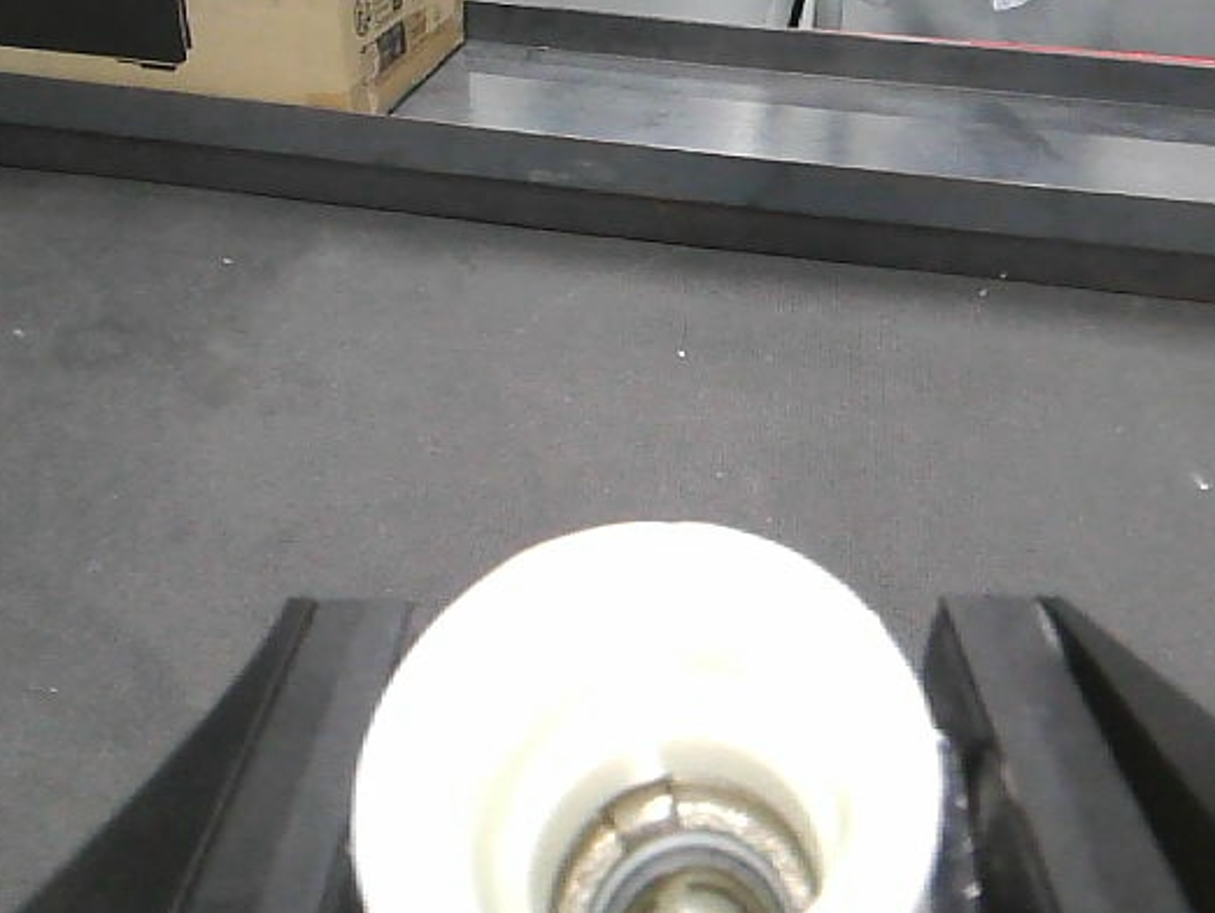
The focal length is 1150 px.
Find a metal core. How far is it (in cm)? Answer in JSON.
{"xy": [655, 821], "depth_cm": 10.6}
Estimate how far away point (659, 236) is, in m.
0.84
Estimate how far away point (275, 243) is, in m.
0.81
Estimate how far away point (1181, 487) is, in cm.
65.2
